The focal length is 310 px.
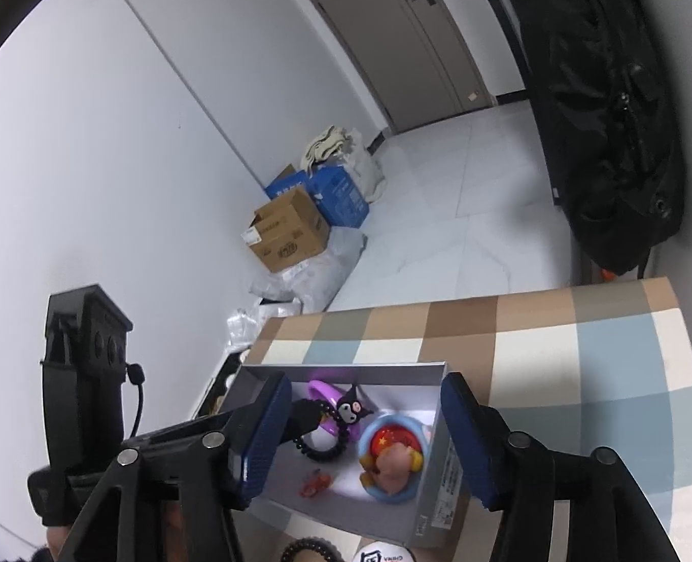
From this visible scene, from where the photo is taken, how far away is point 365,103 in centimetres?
215.2

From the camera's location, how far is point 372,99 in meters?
2.12

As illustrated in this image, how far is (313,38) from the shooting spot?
1.73 meters

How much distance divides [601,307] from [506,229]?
82.4 cm

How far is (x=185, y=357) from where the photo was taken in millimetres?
961

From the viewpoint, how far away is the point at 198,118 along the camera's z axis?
3.471 feet

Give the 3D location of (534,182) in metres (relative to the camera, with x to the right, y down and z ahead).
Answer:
(0.704, -0.384, 0.985)

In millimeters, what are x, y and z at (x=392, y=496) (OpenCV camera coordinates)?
(27, 132, 159)

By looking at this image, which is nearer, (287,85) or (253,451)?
(253,451)

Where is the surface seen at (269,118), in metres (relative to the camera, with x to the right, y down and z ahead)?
(-0.390, -0.809, 1.384)

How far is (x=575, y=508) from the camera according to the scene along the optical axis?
0.148ft

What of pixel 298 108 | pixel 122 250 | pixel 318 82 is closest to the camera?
pixel 122 250

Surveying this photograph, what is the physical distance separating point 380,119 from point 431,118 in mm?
401

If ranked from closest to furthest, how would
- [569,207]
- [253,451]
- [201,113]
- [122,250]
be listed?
[253,451] → [569,207] → [122,250] → [201,113]

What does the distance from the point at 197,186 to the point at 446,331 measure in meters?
1.12

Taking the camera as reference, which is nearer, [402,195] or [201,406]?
[201,406]

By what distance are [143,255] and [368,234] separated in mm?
894

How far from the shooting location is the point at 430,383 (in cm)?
16.9

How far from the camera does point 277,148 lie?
141.8 cm

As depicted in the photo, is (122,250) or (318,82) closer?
(122,250)

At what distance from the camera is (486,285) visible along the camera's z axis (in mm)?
794

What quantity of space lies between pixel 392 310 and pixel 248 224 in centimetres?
107.7

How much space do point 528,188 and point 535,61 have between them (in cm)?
84.3
